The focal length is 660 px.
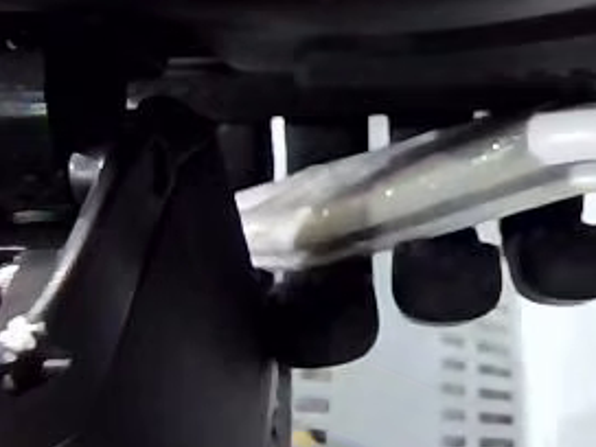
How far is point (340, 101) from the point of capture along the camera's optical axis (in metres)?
0.08

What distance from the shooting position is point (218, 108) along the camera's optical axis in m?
0.08

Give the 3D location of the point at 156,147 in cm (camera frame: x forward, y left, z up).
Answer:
(6.4, 1.4, 0.7)

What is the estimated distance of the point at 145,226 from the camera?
0.06m

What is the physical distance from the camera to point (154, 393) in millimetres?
62

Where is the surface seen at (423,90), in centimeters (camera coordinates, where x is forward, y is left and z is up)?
(7.4, -1.4, 1.5)

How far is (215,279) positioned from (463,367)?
0.25m

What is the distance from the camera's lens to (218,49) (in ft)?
0.20

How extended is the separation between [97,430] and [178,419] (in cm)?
1.2

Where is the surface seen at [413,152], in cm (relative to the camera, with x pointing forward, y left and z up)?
(8.7, -1.5, 0.9)

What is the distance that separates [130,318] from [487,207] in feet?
0.15

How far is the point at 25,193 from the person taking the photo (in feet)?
0.19

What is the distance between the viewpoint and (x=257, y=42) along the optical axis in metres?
0.06

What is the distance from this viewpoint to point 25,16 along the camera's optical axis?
0.06m

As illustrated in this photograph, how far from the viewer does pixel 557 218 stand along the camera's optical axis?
0.11m
